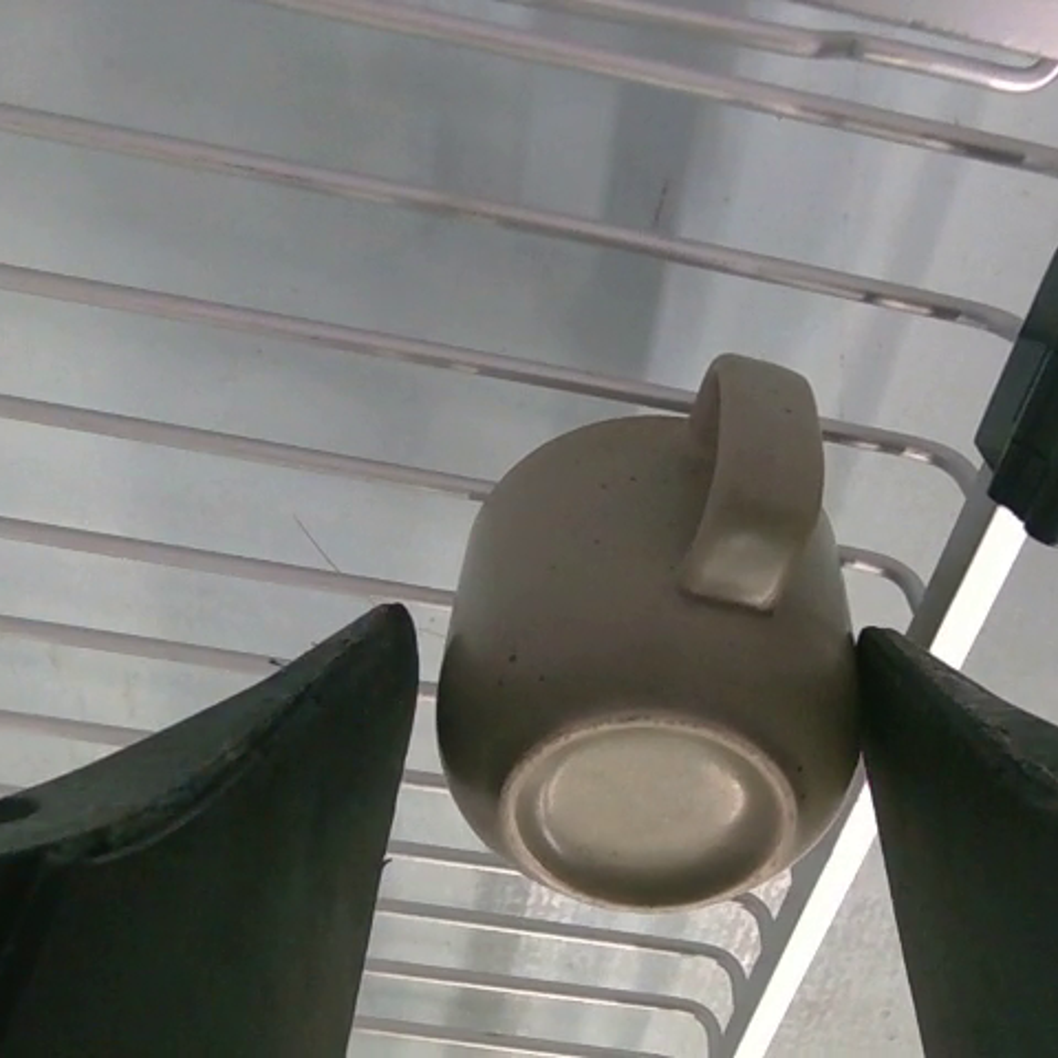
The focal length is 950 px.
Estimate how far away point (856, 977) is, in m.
0.30
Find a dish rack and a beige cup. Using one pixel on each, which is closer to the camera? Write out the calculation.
Dish rack: at (142, 351), depth ≈ 19.6 cm
Beige cup: at (583, 574), depth ≈ 12.4 cm
Compare the depths: 12.4 < 19.6
Answer: beige cup
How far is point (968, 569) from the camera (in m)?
0.14
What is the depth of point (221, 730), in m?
0.10
